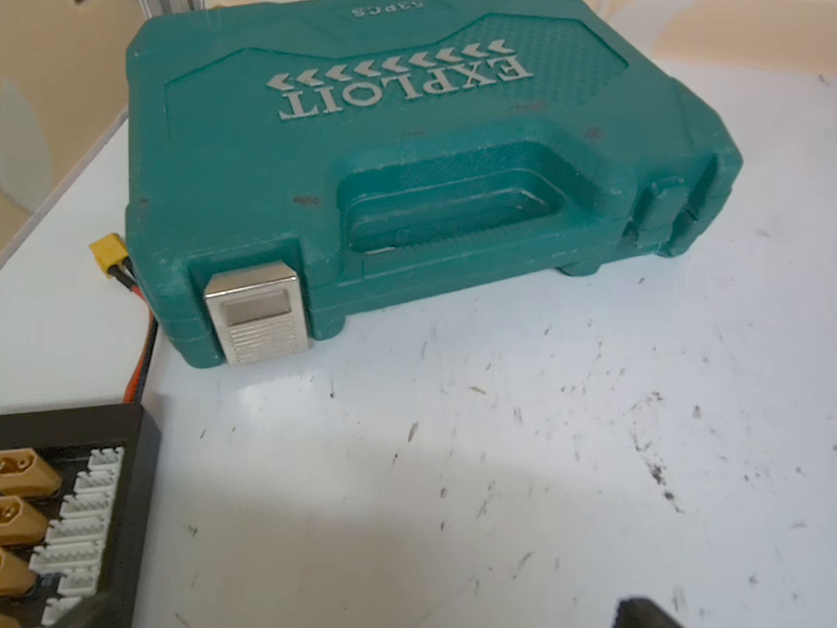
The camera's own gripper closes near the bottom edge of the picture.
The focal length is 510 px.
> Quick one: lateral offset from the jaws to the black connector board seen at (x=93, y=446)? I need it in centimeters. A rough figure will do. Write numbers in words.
Left nine centimetres
